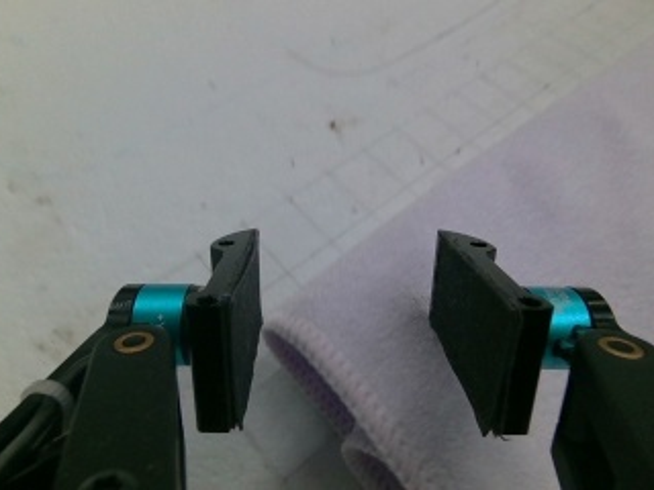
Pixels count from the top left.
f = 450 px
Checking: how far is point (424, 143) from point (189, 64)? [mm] 111 millimeters
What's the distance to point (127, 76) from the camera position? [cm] 19.0 centimeters
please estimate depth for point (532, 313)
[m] 0.071 meters
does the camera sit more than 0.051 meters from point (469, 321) Yes
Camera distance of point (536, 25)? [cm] 23.6 centimeters
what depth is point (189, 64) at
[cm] 19.7 centimeters
